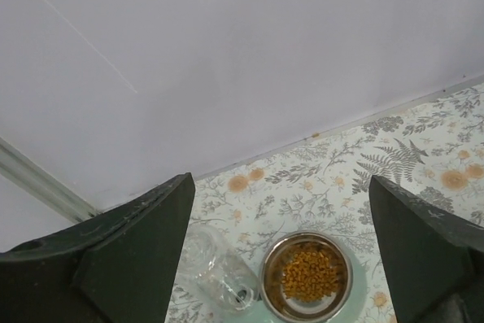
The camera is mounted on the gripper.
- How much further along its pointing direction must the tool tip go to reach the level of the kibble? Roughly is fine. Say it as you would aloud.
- Four inches
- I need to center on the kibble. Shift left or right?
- Right
